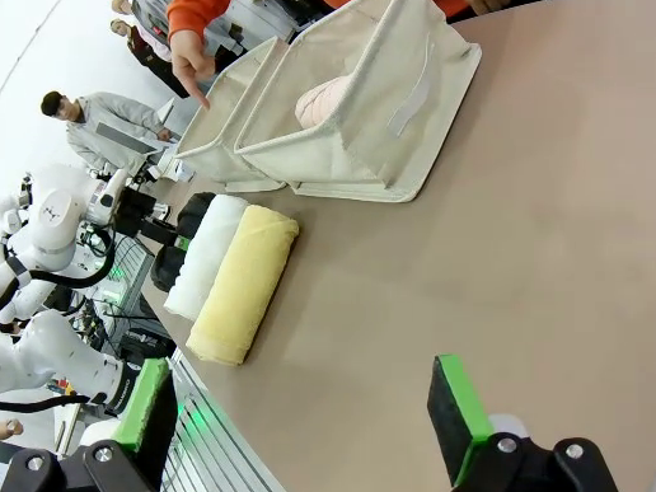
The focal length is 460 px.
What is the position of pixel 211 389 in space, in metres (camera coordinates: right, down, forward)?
(-0.164, 0.203, 0.619)

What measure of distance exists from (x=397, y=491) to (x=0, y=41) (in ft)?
18.657

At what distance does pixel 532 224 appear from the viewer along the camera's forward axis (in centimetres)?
34.7

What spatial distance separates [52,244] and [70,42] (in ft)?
16.343

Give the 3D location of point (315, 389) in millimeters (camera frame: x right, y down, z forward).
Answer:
(-12, 146, 456)

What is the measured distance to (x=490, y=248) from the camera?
37.1cm

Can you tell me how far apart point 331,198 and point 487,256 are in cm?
27.1

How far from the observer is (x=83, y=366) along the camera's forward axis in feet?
2.903

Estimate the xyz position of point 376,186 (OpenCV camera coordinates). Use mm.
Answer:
(52, -63, 482)

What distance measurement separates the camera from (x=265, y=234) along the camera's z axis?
0.581 meters

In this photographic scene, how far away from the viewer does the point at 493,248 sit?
0.368 meters

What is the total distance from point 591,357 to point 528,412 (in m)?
0.057

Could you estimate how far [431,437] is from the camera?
0.328 metres

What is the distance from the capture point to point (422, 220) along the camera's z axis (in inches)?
17.75

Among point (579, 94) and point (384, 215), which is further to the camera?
point (384, 215)

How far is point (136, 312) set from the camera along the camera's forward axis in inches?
79.27

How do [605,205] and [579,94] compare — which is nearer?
[605,205]

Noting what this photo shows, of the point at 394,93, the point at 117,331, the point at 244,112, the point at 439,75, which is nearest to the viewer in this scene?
the point at 394,93

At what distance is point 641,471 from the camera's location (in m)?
0.202

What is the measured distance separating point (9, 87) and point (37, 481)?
555.7 centimetres

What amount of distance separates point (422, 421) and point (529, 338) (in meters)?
0.106

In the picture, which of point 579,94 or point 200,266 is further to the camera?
point 200,266

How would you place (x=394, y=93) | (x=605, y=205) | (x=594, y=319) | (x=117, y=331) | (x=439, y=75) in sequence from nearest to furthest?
(x=594, y=319) → (x=605, y=205) → (x=394, y=93) → (x=439, y=75) → (x=117, y=331)
